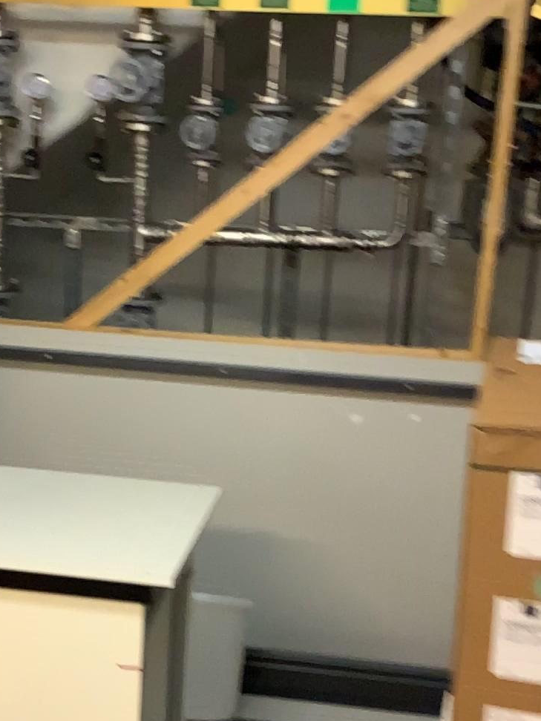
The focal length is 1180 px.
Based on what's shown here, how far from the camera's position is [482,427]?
143cm

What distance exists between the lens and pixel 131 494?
2643 millimetres

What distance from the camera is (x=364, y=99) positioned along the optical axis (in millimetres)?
3129

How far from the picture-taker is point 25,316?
3685 mm

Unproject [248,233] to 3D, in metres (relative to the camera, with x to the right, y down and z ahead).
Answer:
(-0.07, -0.42, 3.92)

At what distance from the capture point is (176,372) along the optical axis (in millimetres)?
3276

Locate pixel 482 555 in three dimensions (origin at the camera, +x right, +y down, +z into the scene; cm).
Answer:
(24, 23, 137)

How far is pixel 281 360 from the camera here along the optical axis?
3.24 meters

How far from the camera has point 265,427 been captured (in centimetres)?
327

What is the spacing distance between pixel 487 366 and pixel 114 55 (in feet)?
8.39

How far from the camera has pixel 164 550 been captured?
88.8 inches

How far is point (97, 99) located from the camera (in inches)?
147

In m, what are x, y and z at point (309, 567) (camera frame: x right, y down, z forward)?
(0.11, 0.58, 3.33)
